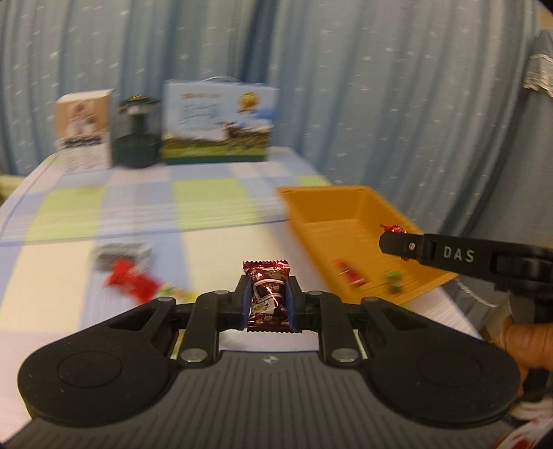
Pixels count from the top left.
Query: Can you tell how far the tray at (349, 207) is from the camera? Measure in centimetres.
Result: 50.1cm
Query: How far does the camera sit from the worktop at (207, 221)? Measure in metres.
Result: 0.435m
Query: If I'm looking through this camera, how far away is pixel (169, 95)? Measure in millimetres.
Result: 502mm
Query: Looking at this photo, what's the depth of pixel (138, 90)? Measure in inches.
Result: 28.1in
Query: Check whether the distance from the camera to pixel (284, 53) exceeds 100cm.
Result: Nope
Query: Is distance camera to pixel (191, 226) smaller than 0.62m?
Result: Yep
